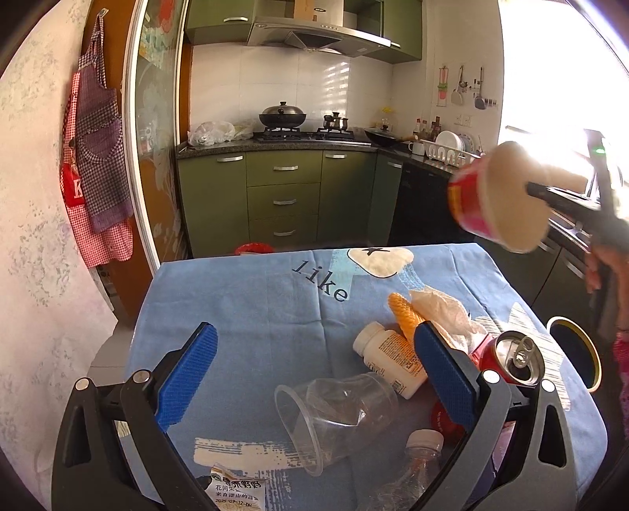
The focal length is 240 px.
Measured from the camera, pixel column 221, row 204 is 1337 millimeters away.
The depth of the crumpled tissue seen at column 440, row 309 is 232 millimeters.
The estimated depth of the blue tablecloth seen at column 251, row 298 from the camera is 302 millimeters.
